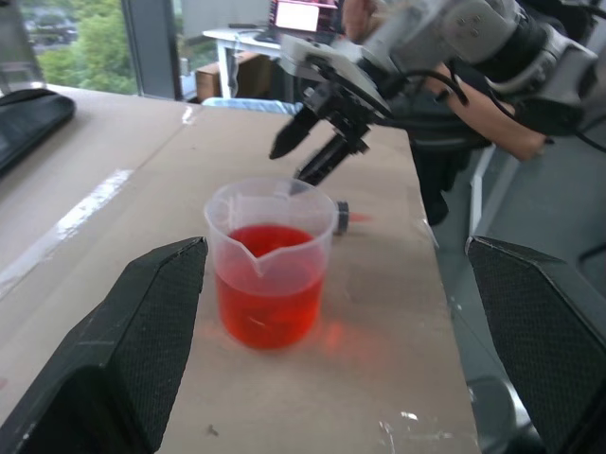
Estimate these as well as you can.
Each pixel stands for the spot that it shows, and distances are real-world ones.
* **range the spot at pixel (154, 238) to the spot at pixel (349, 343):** 21.2 centimeters
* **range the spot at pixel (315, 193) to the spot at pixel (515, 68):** 20.4 centimeters
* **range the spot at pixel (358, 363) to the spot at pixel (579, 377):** 22.4 centimeters
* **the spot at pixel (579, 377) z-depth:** 6.2 centimeters
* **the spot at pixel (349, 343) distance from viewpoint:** 28.7 centimeters
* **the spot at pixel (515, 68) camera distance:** 31.0 centimeters
